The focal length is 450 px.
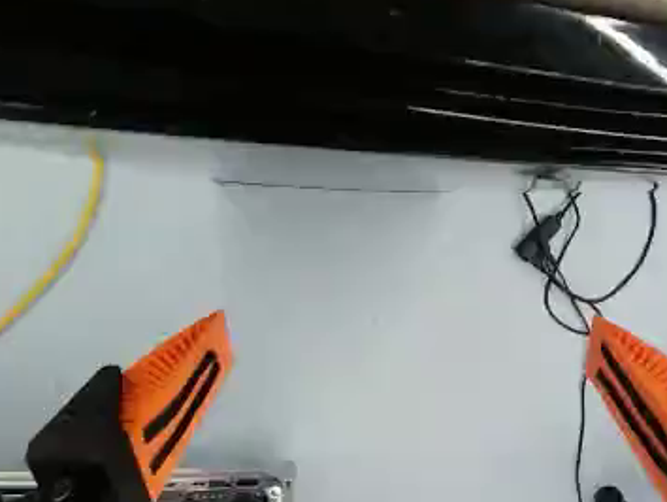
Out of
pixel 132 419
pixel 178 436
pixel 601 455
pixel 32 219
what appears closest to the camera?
pixel 132 419

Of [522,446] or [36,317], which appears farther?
[522,446]

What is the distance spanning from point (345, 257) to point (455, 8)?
2.690 ft

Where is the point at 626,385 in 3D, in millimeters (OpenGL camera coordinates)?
(96, -45, -137)

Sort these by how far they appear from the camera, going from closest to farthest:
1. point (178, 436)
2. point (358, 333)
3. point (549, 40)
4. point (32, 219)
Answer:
point (549, 40) < point (178, 436) < point (32, 219) < point (358, 333)

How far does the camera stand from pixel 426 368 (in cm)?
97.2

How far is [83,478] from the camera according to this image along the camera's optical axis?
119 mm

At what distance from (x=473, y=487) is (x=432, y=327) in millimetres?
401

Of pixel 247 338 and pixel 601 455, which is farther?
pixel 601 455

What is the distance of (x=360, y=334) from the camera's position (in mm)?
943

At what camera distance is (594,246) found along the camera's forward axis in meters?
0.991

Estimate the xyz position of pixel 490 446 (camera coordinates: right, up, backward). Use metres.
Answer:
(0.365, -0.452, -1.018)

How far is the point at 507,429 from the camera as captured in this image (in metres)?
1.019

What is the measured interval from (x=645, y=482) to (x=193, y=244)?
4.126ft

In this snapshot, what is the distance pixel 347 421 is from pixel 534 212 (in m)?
0.609

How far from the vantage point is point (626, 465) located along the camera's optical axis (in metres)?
1.078

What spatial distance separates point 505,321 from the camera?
98.4cm

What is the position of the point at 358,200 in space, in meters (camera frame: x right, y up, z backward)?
(0.053, 0.102, -0.910)

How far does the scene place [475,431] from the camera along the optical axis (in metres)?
1.007

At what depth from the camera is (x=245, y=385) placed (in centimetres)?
92.2

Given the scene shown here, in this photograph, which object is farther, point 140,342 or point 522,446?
point 522,446

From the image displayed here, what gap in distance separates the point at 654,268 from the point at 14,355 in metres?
1.356

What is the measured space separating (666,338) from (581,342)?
0.854ft
